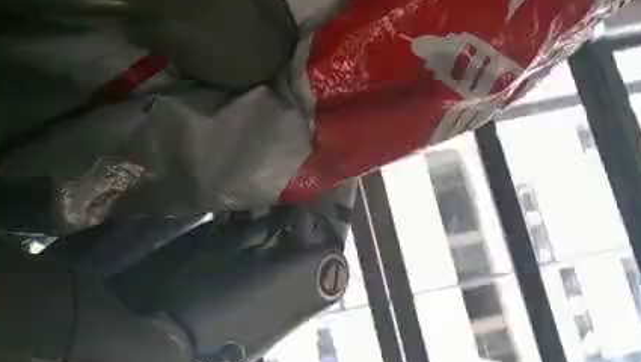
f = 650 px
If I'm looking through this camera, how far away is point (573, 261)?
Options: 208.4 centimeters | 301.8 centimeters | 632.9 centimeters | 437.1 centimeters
301.8 centimeters
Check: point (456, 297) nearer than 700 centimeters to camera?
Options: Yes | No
Yes
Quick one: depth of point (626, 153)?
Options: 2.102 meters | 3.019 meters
3.019 meters
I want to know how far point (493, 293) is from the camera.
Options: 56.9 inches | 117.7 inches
117.7 inches
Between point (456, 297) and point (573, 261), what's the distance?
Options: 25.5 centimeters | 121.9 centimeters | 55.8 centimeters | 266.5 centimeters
55.8 centimeters
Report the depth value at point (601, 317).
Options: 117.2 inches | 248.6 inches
117.2 inches
